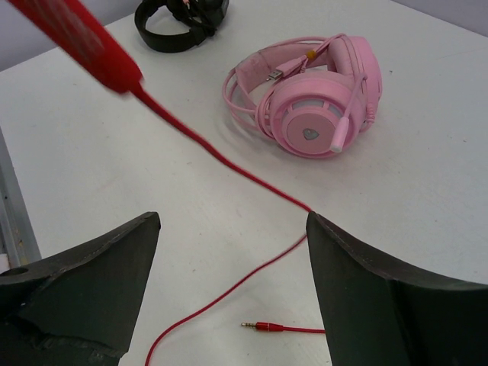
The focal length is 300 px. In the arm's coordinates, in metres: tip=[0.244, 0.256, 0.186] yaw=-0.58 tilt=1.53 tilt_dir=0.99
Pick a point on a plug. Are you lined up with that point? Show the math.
Plug: pixel (263, 326)
Where the gripper would land if lowered straight down: (255, 310)
Error right in the picture ≈ 0.007 m
Error up in the picture ≈ -0.014 m
Picture right, in the arm's axes = (cos(yaw), sin(yaw)) = (cos(-0.58), sin(-0.58)) = (0.836, -0.548)
Picture up, in the arm's axes = (-sin(yaw), cos(yaw)) = (0.548, 0.836)
Move = error right × picture right + error up × picture up = 0.007 × (0.836, -0.548) + (-0.014) × (0.548, 0.836) = (-0.002, -0.016) m
New position = tip + move = (0.244, 0.256) + (-0.002, -0.016) = (0.242, 0.240) m
Length of the move = √((-0.002)² + (-0.016)²) = 0.016 m
Lined up (within 0.02 m)? 0.016 < 0.02, so yes
